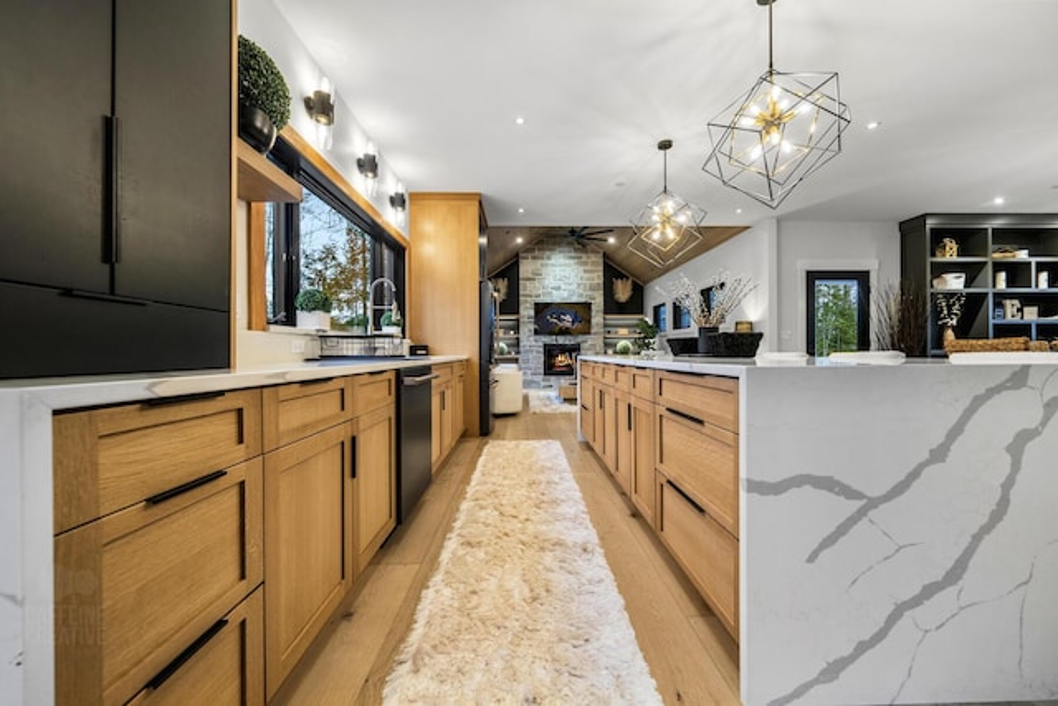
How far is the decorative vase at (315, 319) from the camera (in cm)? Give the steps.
Endpoints: (296, 320), (330, 321)
Physical size ~ 19.6 cm
Size in pixels = sqrt((330 - 296)**2 + (321 - 320)**2) = 34 px
Focal length ~ 410 px
Depth = focal length * physical size / size in pixels = 410 * 19.6 / 34 = 236.4 cm
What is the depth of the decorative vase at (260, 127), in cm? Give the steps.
Endpoints: (258, 108), (258, 152)
Physical size ~ 15.6 cm
Size in pixels = 152 - 108 = 44 px
Depth = focal length * physical size / size in pixels = 410 * 15.6 / 44 = 145.4 cm
